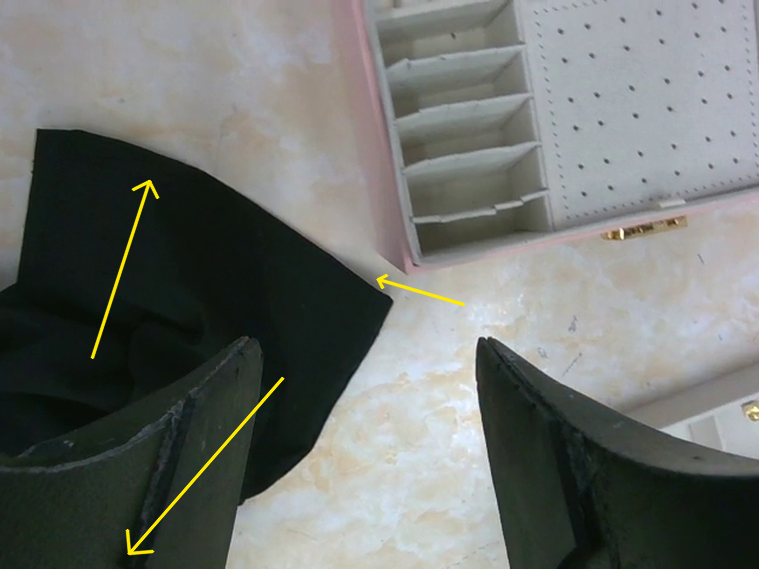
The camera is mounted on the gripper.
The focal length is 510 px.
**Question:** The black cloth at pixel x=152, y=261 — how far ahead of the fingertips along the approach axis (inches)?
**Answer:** 3.2 inches

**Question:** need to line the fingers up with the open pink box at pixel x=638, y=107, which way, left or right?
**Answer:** right

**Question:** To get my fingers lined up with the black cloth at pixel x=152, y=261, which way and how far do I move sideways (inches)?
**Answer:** left 3.9 inches

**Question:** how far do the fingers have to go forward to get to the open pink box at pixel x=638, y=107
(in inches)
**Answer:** 4.7 inches

